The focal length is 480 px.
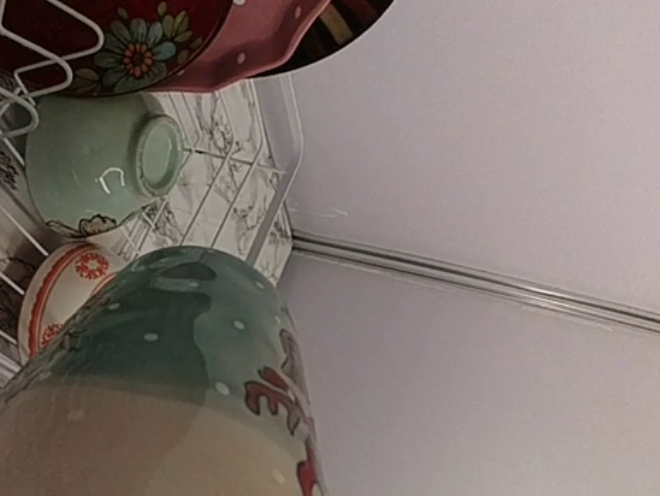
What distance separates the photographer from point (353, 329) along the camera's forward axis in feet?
2.739

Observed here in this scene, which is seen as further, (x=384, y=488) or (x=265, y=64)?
(x=384, y=488)

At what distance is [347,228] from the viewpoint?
2.799ft

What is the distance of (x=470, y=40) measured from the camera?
0.470 meters

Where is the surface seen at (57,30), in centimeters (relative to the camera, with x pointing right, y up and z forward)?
(-13.5, 11.2, 19.7)

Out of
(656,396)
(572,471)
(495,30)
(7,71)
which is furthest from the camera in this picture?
(656,396)

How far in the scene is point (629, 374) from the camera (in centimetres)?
74.0

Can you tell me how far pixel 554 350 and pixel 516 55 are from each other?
53.9 cm

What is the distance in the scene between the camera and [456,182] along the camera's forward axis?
0.668m

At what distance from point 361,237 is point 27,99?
0.678 metres

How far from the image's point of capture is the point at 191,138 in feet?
1.542

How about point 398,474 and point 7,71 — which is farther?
point 398,474

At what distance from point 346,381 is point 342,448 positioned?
0.114 meters

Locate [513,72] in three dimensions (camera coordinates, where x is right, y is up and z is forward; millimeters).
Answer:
(204, 198, 486)

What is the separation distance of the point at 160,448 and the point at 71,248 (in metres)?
0.264

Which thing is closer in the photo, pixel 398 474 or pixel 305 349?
pixel 398 474

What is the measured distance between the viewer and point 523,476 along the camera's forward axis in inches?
26.47

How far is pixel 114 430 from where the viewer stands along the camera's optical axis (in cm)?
6.4

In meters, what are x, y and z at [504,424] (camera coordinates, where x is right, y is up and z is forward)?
(0.294, -0.289, 0.722)

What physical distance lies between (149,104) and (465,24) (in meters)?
0.345

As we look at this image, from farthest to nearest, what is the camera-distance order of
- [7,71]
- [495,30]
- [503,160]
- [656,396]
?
[656,396], [503,160], [495,30], [7,71]

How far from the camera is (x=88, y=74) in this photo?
0.235m

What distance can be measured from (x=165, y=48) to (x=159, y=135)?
0.216 ft
